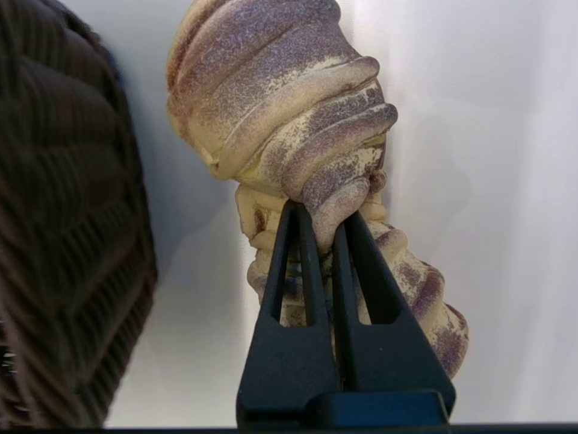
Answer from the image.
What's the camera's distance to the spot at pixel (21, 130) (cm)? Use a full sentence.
The distance from the camera to the spot at pixel (21, 130) is 9.3 cm.

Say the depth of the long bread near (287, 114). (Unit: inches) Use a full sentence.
The range from the camera to the long bread near (287, 114) is 4.1 in.

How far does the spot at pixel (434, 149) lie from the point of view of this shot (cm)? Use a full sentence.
Measured from the camera, the spot at pixel (434, 149) is 15.6 cm away.

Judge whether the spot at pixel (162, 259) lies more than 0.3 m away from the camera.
no

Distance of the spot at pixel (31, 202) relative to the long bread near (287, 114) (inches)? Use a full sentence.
The distance of the long bread near (287, 114) from the spot at pixel (31, 202) is about 2.7 in.

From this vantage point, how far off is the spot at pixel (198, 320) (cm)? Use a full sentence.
From where the picture was taken, the spot at pixel (198, 320) is about 19.9 cm away.

